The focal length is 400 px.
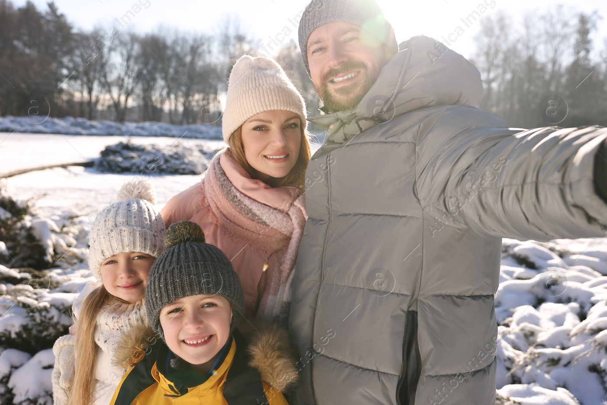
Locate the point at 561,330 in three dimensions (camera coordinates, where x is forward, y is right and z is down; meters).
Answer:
(2.88, 1.83, 0.90)

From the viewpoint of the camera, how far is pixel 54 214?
4889mm

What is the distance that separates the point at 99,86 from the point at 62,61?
3530 mm

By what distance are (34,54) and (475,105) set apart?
92.6ft

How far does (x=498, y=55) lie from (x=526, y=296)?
635 inches

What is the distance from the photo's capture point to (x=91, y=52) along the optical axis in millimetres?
23541

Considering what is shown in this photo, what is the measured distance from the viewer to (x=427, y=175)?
3.83 ft

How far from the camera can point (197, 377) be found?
147cm

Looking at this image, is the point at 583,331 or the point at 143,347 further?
the point at 583,331

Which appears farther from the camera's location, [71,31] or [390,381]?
[71,31]

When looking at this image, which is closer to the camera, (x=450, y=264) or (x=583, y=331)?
(x=450, y=264)

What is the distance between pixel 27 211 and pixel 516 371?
5057mm

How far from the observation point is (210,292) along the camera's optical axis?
1503 mm

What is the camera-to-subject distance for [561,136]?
78 cm

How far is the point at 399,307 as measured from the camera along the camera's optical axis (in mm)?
1320

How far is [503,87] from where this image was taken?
18.2 metres

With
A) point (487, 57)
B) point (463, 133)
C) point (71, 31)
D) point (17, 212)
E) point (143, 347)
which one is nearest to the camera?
point (463, 133)

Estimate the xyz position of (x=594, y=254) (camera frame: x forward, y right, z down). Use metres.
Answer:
(4.08, 2.93, 0.52)

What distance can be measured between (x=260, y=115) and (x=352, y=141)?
0.67m

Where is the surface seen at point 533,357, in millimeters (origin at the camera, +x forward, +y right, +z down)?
(2689, 1520, 1026)

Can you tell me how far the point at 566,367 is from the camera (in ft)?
8.57

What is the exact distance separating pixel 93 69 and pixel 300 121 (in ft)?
80.1

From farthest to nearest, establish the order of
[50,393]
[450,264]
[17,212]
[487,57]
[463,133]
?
[487,57], [17,212], [50,393], [450,264], [463,133]
